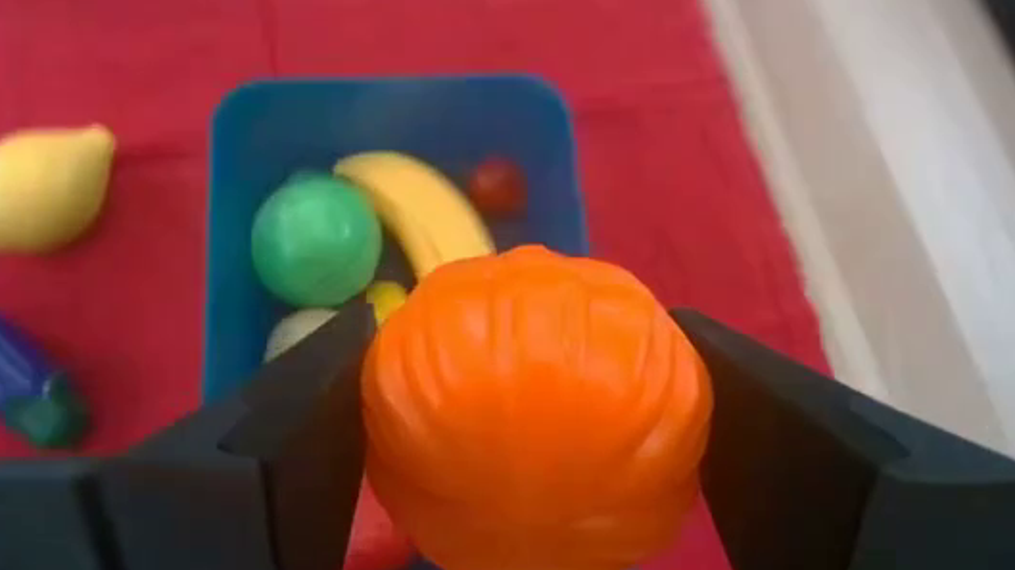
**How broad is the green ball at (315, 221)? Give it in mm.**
~46 millimeters

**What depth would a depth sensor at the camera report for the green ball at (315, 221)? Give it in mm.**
~220 millimeters

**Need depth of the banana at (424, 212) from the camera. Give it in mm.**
~239 millimeters

